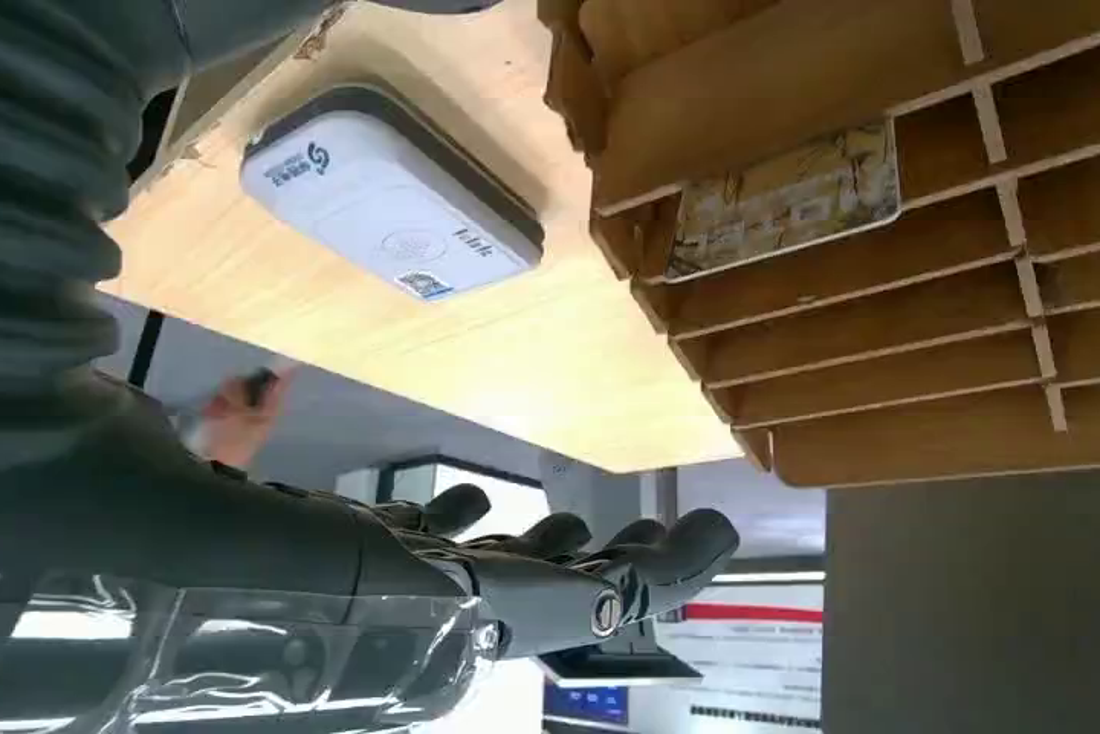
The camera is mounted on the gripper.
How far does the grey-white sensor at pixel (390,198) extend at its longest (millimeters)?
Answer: ~126 millimeters
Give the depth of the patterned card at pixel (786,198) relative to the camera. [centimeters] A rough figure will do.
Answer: ~16 centimeters
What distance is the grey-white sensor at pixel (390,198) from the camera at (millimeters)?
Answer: ~281 millimeters
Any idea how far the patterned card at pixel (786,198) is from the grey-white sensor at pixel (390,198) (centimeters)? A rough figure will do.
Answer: ~18 centimeters
